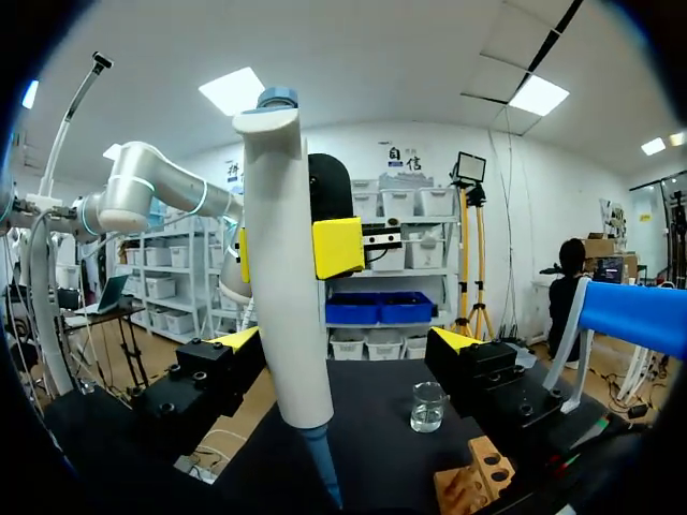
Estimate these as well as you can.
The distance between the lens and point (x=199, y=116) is 6.0 feet.
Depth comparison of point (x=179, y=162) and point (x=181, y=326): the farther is point (x=179, y=162).
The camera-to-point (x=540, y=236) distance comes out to 6.7 feet.
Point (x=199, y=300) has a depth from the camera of 7.3 feet.
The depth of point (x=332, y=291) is 7.5 feet.
